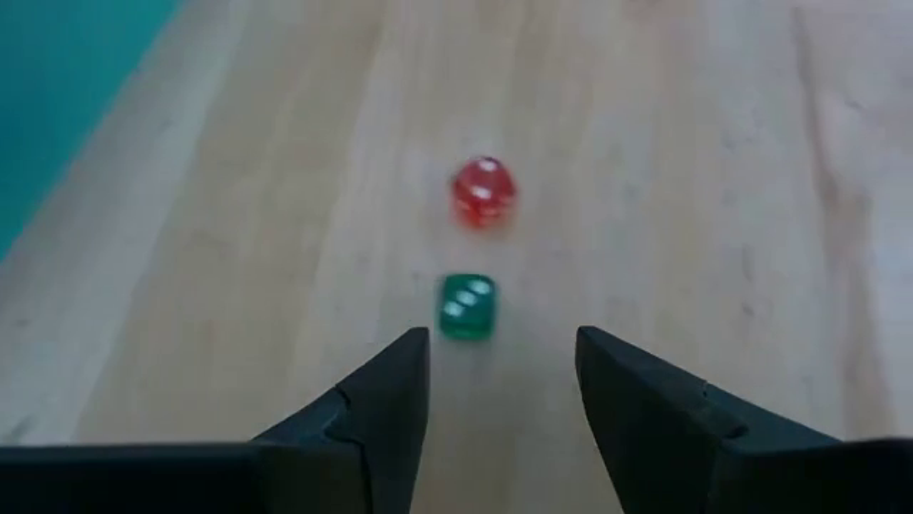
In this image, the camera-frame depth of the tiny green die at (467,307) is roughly 4.4 inches.
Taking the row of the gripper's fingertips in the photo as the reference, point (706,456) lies below it.
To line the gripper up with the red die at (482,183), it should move 0.2 inches left and 1.3 inches up.
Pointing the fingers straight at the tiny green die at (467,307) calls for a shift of 0.3 inches left and 0.3 inches up.
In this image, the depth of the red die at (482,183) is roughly 4.7 inches.
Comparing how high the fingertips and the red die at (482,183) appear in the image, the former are lower.
